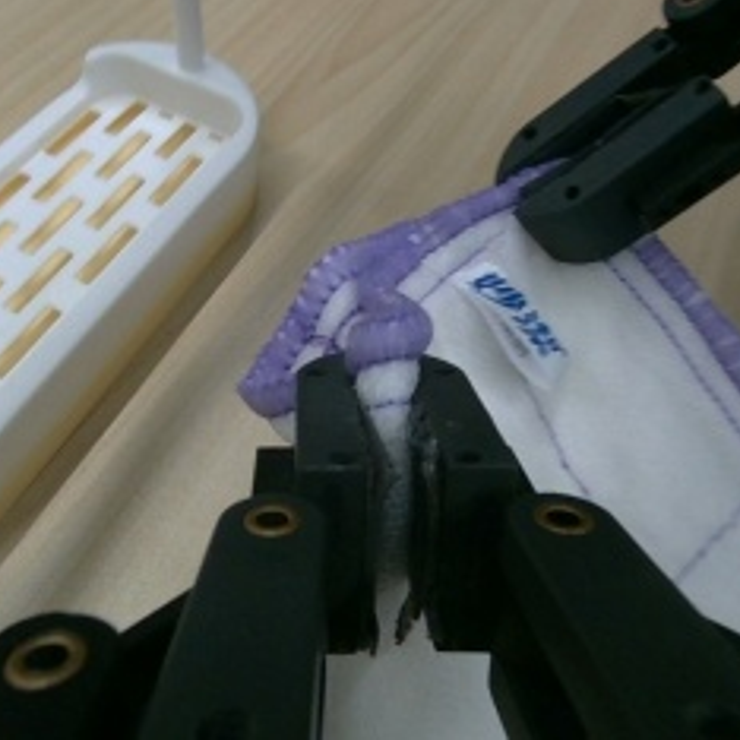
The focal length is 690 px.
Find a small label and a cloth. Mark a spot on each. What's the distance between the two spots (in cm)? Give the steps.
Small label: pixel (526, 336), depth: about 10.9 cm
Cloth: pixel (634, 400), depth: about 10.6 cm
Offset in the image plane: about 1.9 cm
Depth offset = 10.9 - 10.6 = 0.3 cm
Straight-line distance = sqrt(offset in the image plane^2 + depth offset^2) = sqrt(1.9^2 + 0.3^2) = 1.9 cm
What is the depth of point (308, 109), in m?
0.230
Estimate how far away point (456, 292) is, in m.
0.111
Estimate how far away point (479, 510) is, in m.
0.073
